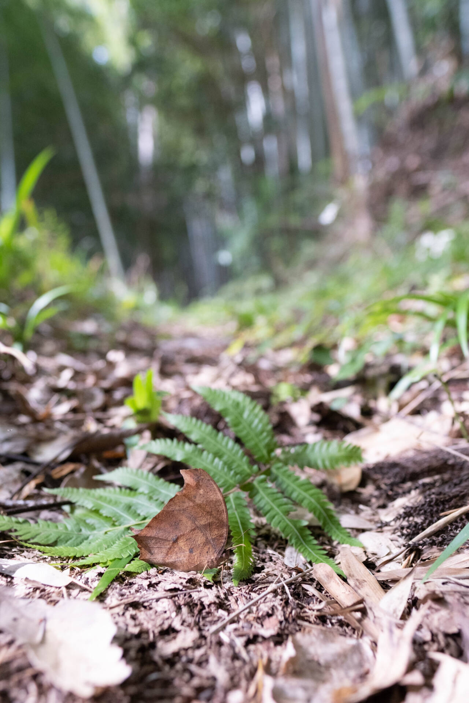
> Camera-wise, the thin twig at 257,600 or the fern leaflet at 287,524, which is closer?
thin twig
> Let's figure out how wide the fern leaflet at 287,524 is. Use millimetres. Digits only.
11
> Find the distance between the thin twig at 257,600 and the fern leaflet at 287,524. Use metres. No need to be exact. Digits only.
0.04
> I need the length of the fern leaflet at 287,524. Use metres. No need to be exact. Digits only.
0.05
